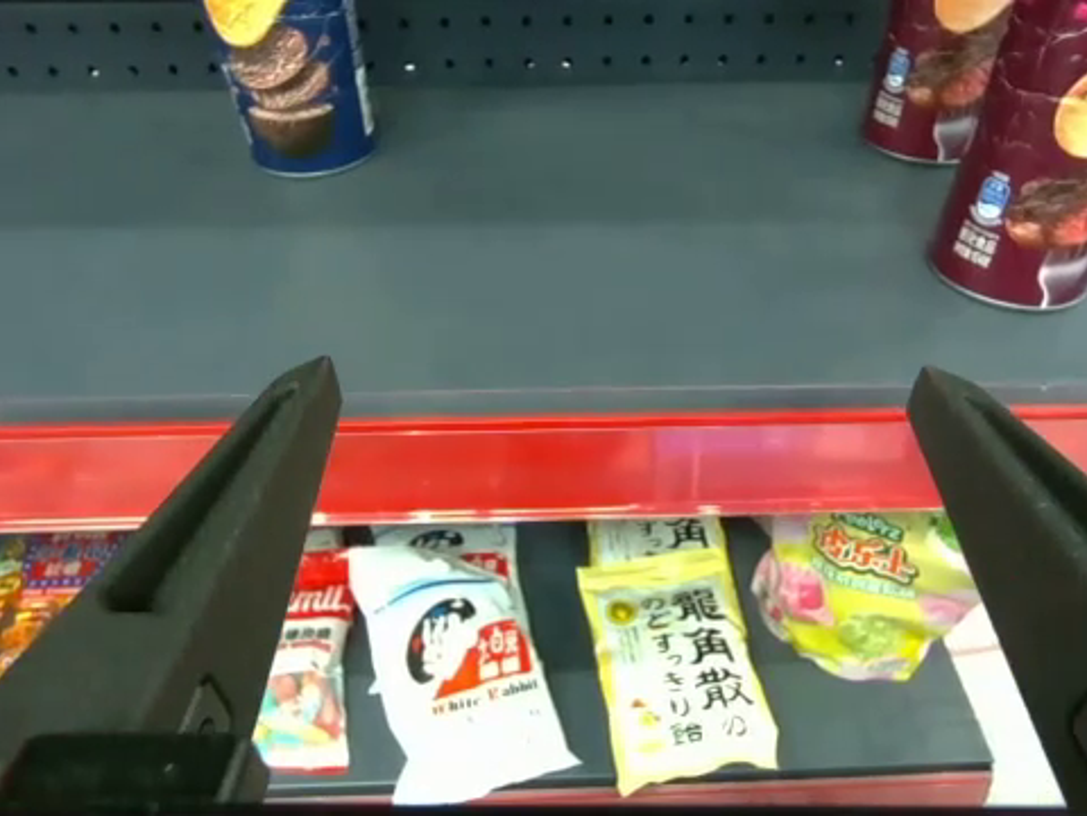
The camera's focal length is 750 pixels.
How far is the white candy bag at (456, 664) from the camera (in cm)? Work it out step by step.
True size ≈ 12.2 cm
Edges: (377, 680), (533, 649)
Size in pixels = √((533 − 377)² + (680 − 649)²) = 159 px
Distance = focal length × true size / size in pixels = 750 × 12.2 / 159 = 57.5 cm
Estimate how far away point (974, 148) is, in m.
0.291
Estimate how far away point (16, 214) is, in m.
0.361
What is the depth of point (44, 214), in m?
0.360
